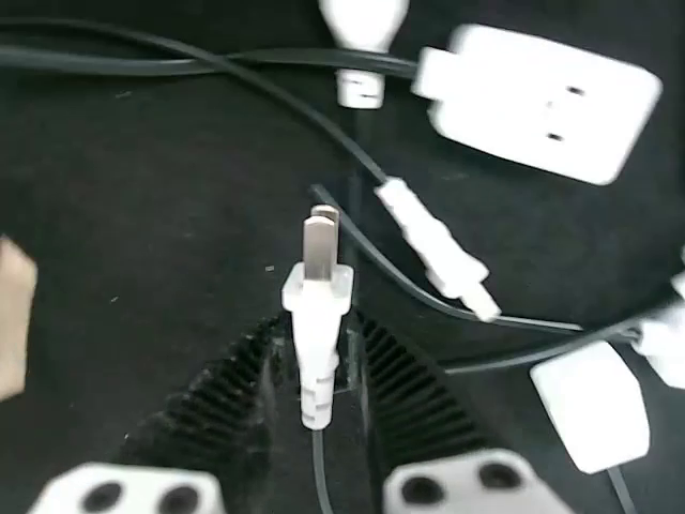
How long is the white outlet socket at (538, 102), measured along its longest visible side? close to 0.065 m
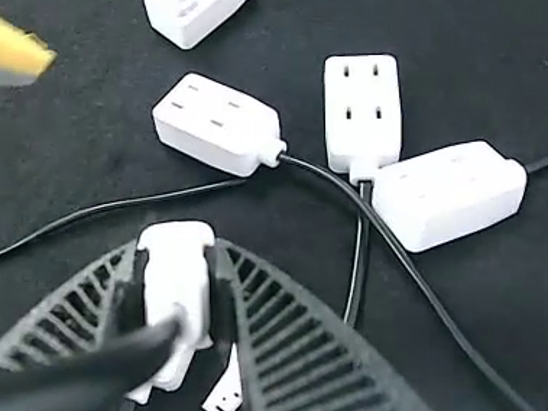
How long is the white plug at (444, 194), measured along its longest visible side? close to 0.053 m
